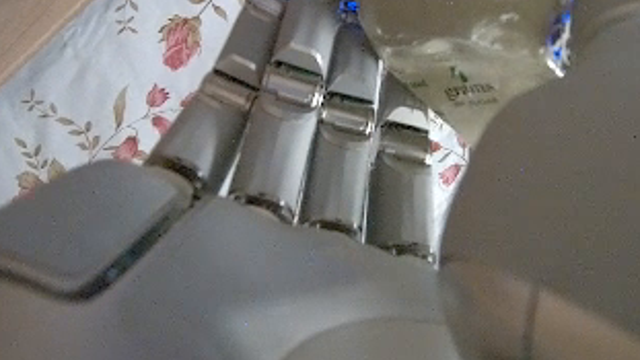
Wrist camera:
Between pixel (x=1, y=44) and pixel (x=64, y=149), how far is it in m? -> 0.092
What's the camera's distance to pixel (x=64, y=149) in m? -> 0.391
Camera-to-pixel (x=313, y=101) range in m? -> 0.111
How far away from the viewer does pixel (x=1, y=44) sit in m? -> 0.328
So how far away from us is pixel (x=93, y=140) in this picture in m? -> 0.392
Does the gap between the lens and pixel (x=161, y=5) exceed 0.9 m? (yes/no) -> no
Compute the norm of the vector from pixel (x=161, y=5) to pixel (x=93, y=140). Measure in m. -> 0.121
